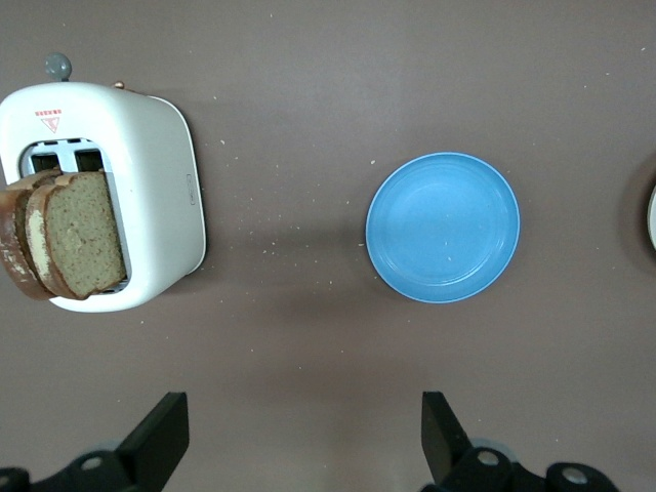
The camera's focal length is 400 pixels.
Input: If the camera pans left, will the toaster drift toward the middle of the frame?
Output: Yes
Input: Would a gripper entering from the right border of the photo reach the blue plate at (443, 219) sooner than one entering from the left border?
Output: Yes
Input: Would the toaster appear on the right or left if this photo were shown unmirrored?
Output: Left
